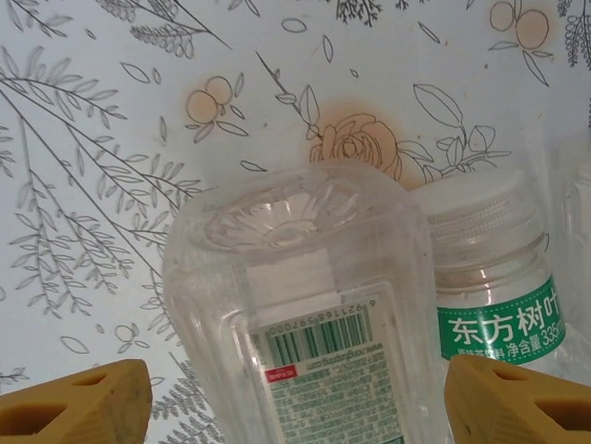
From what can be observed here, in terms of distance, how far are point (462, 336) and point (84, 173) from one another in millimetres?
126

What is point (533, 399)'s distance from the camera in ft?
0.229

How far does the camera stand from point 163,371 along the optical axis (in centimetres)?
15.4

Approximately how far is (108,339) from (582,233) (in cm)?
17.8

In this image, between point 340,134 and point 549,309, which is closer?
point 549,309

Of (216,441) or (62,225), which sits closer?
(62,225)

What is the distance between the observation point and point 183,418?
0.526ft

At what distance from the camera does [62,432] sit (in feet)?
0.201

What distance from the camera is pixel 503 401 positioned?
0.229 ft

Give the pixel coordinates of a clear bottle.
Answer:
(304, 319)

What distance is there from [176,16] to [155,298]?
93 mm

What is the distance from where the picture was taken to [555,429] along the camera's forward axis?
0.199 feet

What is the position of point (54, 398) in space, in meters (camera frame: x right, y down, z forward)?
(-0.043, 0.031, 0.071)

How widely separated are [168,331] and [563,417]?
0.122 m

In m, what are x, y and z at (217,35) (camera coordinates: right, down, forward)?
(-0.024, -0.057, 0.124)

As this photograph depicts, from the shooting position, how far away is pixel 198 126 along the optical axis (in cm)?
13.1

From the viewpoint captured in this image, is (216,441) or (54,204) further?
(216,441)

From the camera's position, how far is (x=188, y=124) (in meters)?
0.131
